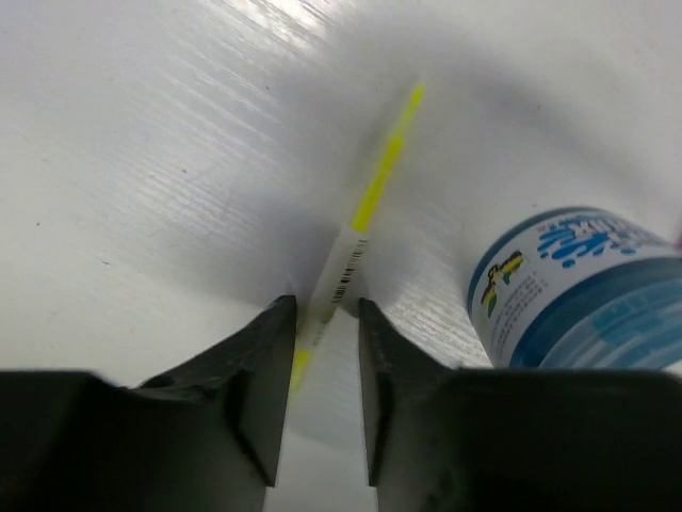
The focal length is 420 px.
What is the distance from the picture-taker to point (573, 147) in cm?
12.9

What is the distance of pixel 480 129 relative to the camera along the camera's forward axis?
0.416 ft

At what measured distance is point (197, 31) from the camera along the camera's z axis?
115 millimetres

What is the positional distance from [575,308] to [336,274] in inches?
2.96

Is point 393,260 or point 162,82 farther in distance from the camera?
point 393,260

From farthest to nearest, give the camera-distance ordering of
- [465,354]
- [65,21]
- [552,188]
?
[465,354] → [552,188] → [65,21]

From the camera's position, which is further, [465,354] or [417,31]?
[465,354]

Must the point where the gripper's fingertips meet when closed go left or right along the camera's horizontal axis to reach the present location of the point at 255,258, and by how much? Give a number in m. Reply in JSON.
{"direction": "left", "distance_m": 0.023}

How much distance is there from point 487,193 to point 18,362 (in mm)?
184

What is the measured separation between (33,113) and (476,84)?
0.13 metres

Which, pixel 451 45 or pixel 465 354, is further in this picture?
pixel 465 354

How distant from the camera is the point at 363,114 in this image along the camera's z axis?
0.410ft

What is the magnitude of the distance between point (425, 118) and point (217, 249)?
0.259 ft

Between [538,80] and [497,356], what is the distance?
0.08 m

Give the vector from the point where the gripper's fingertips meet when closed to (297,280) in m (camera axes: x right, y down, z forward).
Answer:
(-0.009, -0.010, -0.003)

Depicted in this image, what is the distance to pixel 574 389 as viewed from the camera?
33mm

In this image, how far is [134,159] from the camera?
129mm

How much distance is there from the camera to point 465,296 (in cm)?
15.0

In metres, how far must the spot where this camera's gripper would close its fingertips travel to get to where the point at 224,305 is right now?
0.04

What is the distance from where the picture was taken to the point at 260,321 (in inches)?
4.50

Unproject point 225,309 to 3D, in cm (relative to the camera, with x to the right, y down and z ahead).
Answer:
(-4.2, 1.8, 15.1)

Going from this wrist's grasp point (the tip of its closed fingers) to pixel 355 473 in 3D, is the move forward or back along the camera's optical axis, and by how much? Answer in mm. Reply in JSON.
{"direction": "forward", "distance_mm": 36}

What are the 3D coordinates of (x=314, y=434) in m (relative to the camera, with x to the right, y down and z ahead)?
(-0.011, 0.074, 0.176)

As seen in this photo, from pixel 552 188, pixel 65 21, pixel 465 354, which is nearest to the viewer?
pixel 65 21

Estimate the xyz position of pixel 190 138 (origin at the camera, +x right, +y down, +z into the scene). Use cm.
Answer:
(-4.6, -3.7, 12.7)

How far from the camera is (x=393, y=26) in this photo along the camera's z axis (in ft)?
0.38
